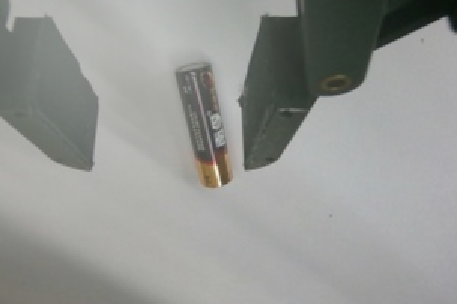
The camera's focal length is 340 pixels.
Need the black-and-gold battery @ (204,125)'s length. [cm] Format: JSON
{"result_cm": 4.9}

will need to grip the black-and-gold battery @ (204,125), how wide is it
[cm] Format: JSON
{"result_cm": 1.2}

